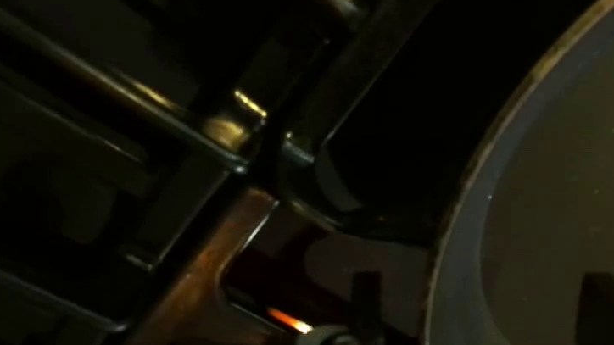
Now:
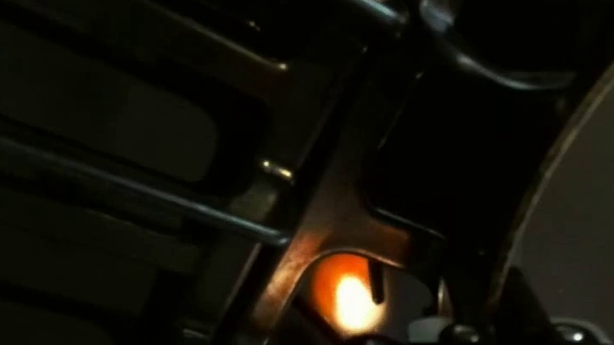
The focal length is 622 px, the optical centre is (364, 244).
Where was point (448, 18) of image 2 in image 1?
[309, 156]
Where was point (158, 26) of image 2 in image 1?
[41, 123]
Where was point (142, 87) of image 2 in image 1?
[22, 170]
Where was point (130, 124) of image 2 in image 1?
[7, 198]
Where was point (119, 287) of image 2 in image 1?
out of view
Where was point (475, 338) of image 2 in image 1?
on the gripper
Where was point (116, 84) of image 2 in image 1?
out of view
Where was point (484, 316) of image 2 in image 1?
on the gripper
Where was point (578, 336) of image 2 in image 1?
on the gripper
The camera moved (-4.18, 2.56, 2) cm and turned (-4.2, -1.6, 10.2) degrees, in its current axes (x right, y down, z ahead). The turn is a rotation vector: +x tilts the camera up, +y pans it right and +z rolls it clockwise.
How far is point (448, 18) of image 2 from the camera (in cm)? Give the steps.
In image 1: (309, 156)
Lens distortion: small
Corrected for the turn = (309, 156) rotated by (4.2, 1.6, -10.2) degrees = (307, 119)
Disparity in x = 307 − 448 = -141 px
Pixels from centre = 307 − 364 = -57 px
Depth = (focal length × move right − pixels from centre × move ahead) ÷ disparity = (622 × (-4.18) − (-57) × 2) ÷ (-141) = (-2599.96 − (-114)) ÷ (-141) = -2485.96 ÷ (-141) = 17.6 cm
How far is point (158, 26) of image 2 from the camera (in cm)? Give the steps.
In image 1: (41, 123)
Lens distortion: small
Corrected for the turn = (41, 123) rotated by (4.2, 1.6, -10.2) degrees = (38, 135)
Disparity in x = 38 − 158 = -120 px
Pixels from centre = 38 − 364 = -326 px
Depth = (focal length × move right − pixels from centre × move ahead) ÷ disparity = (622 × (-4.18) − (-326) × 2) ÷ (-120) = (-2599.96 − (-652)) ÷ (-120) = -1947.96 ÷ (-120) = 16.2 cm
